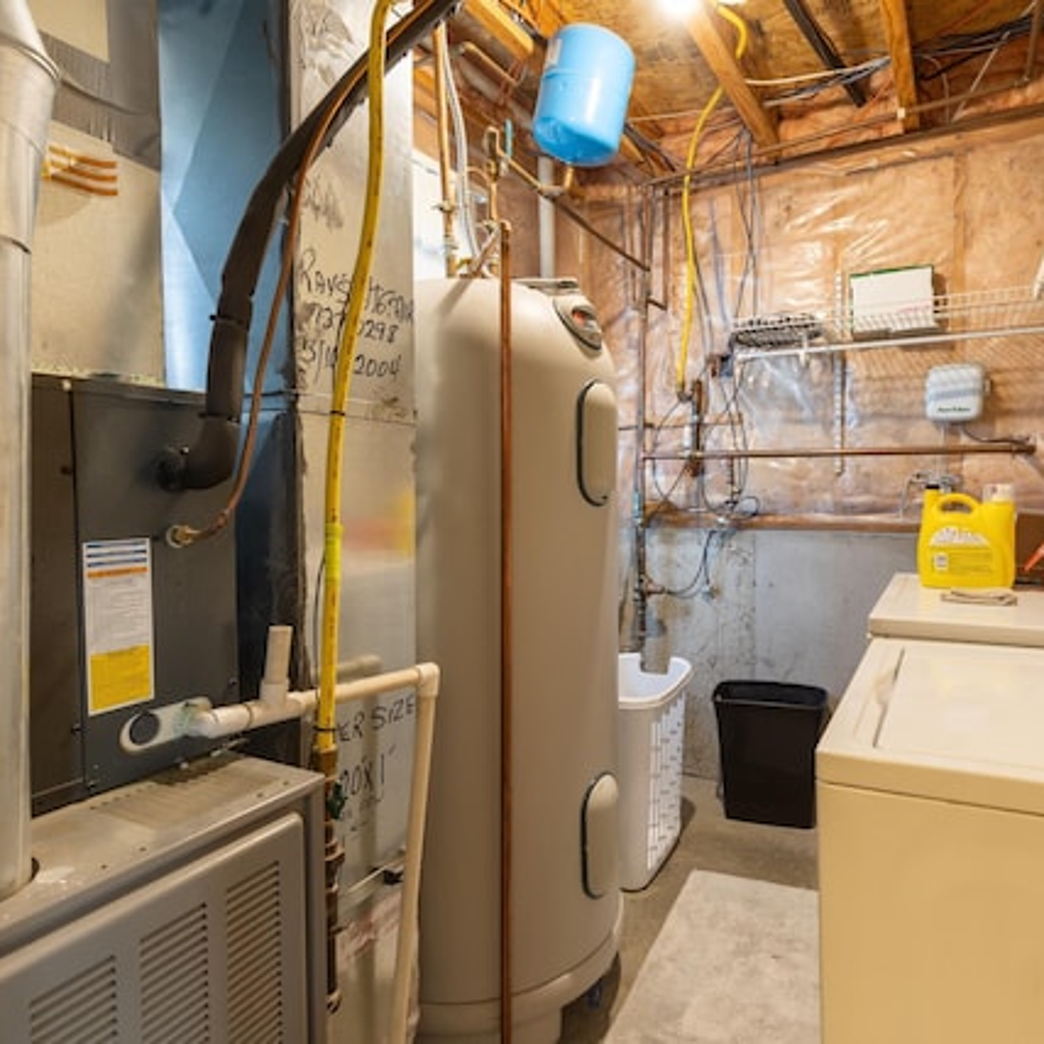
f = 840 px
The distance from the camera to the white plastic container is six feet.
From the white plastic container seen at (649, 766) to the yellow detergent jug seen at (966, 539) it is three feet.
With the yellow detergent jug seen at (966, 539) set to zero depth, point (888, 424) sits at two feet.
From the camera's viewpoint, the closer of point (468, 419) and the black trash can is point (468, 419).
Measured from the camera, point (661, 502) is nine feet away.
